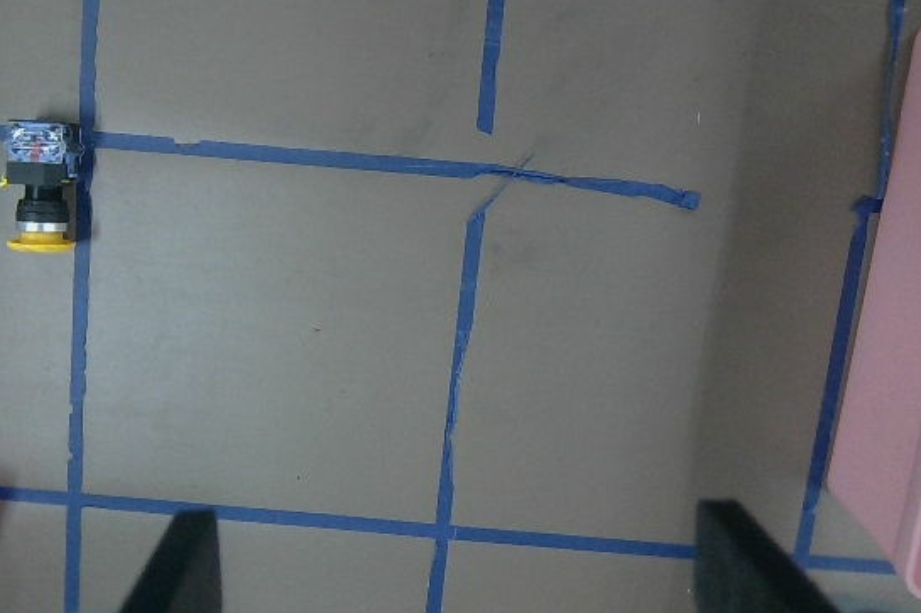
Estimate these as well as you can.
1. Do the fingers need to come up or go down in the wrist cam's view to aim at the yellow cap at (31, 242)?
up
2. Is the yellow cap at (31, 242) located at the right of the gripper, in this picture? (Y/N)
N
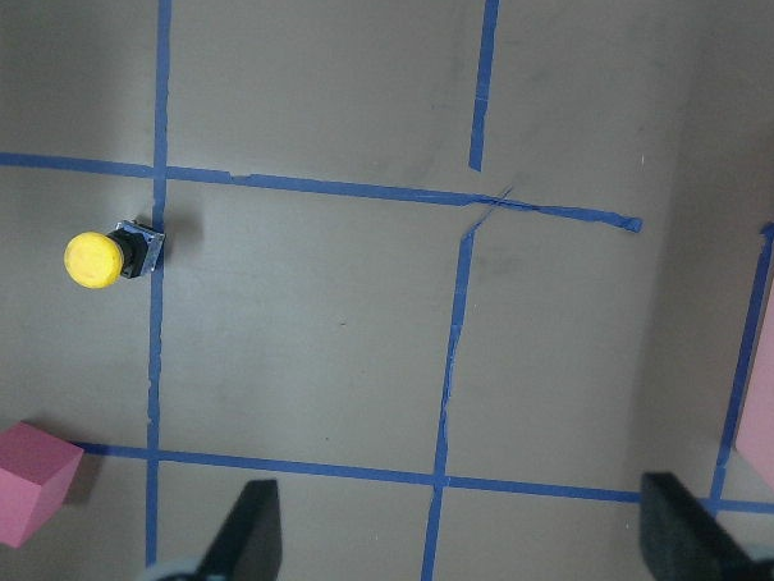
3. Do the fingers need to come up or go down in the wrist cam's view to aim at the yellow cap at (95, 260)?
up
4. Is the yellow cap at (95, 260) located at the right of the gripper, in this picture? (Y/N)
N
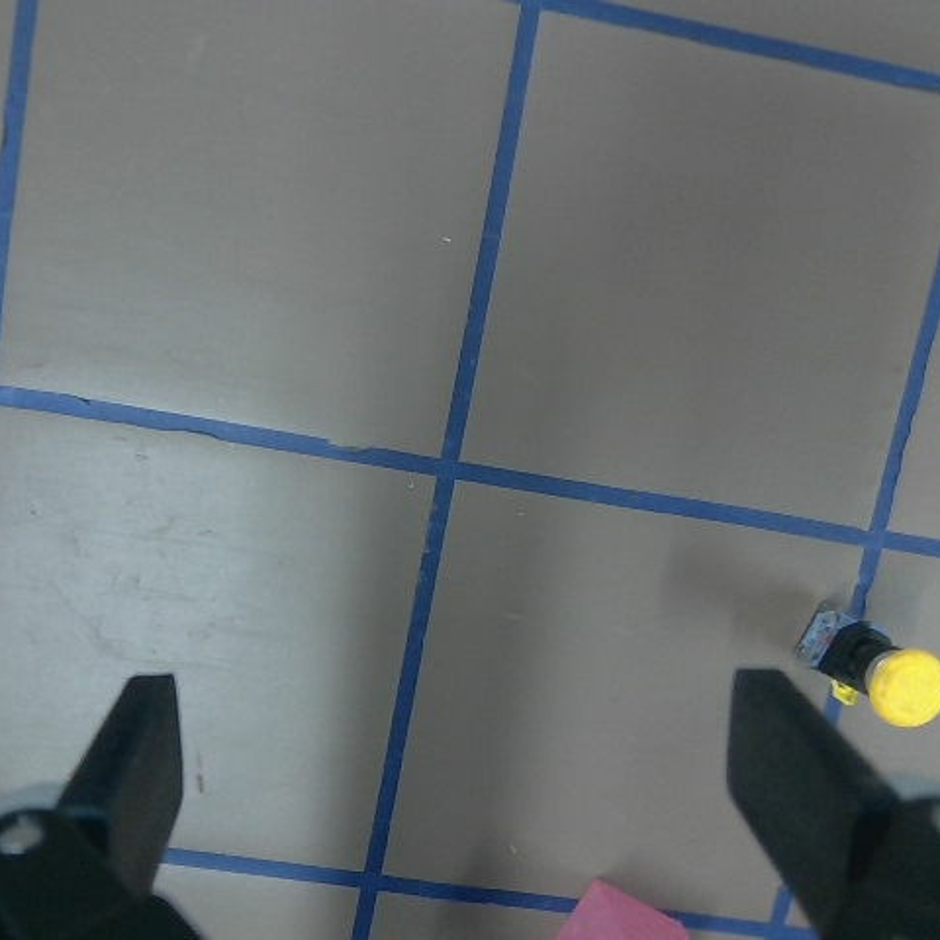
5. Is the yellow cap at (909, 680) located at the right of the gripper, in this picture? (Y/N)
Y
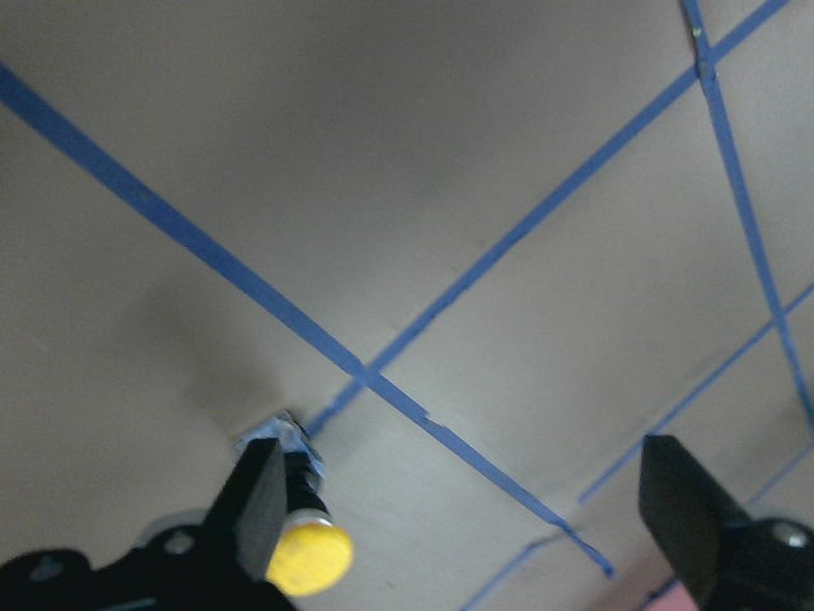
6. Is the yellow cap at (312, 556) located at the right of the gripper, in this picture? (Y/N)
N
